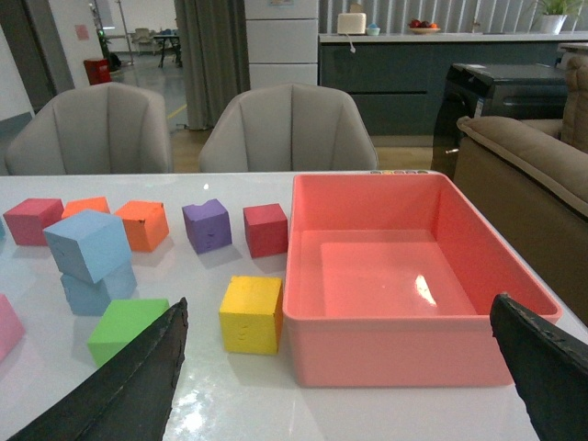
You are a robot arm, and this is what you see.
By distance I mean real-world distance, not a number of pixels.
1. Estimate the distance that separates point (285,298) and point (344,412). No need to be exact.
13 cm
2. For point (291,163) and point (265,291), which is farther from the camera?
point (291,163)
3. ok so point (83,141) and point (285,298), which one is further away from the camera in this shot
point (83,141)
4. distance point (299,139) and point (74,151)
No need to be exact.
66 cm
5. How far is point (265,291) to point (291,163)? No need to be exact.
74 cm
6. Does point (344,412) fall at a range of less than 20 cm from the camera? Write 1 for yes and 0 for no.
0
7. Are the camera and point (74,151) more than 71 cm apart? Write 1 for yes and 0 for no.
1
